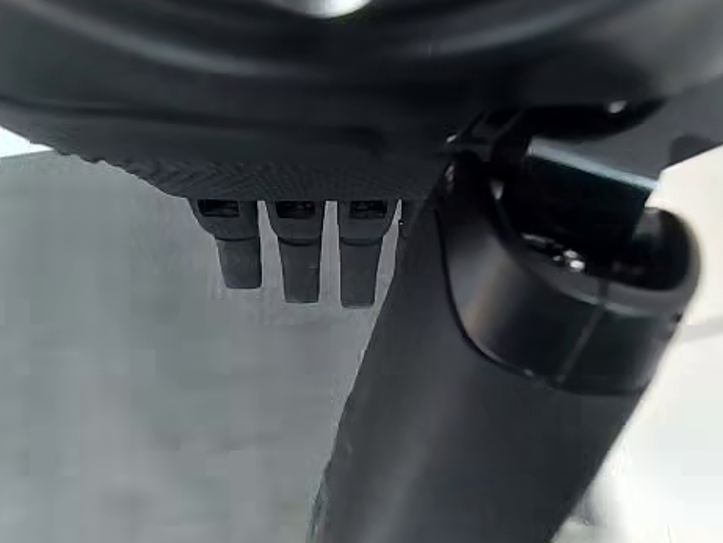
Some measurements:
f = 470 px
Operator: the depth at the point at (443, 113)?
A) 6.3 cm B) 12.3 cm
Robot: A) 6.3 cm
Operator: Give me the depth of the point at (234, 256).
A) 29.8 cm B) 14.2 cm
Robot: B) 14.2 cm
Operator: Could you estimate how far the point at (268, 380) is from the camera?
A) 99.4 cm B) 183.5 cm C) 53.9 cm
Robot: C) 53.9 cm
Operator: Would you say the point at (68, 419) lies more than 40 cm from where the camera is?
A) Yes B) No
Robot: A) Yes
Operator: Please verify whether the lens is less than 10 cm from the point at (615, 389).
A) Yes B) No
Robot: A) Yes
